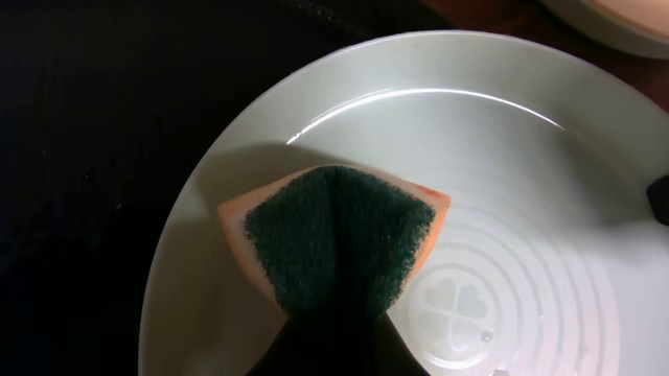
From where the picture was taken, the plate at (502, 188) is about 12.3 centimetres away.
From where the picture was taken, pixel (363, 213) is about 8.0 centimetres away.
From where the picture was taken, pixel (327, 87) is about 11.8 centimetres away.
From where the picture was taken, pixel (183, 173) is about 13.8 centimetres away.
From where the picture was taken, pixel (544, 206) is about 12.2 centimetres away.
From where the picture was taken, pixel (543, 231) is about 12.1 centimetres away.
